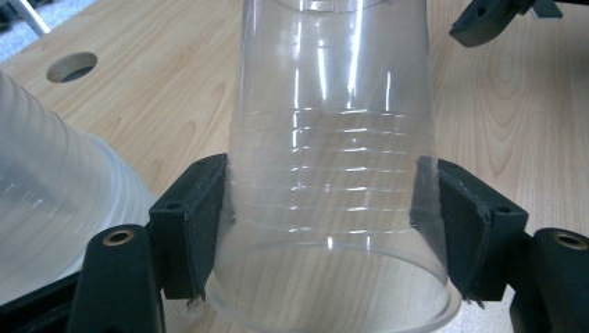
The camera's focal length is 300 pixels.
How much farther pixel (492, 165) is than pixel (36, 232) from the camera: 0.123 metres.
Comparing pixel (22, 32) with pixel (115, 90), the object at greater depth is pixel (22, 32).
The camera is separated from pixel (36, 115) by 0.081 metres.
